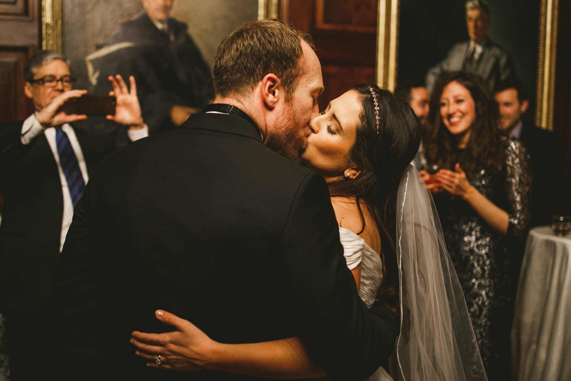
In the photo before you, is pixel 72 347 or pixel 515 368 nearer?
pixel 72 347

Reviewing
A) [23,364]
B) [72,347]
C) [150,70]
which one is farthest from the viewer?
[150,70]

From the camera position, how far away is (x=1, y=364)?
2523 millimetres

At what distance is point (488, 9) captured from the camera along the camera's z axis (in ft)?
14.0

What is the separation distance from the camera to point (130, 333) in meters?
1.19

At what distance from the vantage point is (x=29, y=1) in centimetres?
310

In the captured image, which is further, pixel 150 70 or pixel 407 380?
pixel 150 70

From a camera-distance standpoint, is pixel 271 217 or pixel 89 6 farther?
pixel 89 6

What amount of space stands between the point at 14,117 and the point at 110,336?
8.01 ft

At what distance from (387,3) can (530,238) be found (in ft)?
6.95

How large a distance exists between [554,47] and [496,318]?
2.81 metres

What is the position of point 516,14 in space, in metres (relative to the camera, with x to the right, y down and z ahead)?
(2.03, -1.55, 4.31)

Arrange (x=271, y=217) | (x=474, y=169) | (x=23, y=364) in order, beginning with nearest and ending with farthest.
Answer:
(x=271, y=217) < (x=23, y=364) < (x=474, y=169)

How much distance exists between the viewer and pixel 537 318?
9.04ft

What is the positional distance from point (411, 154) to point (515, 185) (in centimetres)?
138

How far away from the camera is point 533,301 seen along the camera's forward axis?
9.12 ft

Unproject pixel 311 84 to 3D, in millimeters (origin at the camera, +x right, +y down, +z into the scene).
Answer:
(70, -292, 1325)

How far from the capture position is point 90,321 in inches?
49.0

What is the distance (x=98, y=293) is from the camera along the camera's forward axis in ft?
4.14

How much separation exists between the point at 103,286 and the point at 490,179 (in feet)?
7.44

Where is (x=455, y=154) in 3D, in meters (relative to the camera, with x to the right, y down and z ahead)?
(1.03, -0.22, 2.96)

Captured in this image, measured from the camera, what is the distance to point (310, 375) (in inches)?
47.0

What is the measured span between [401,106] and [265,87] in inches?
23.2
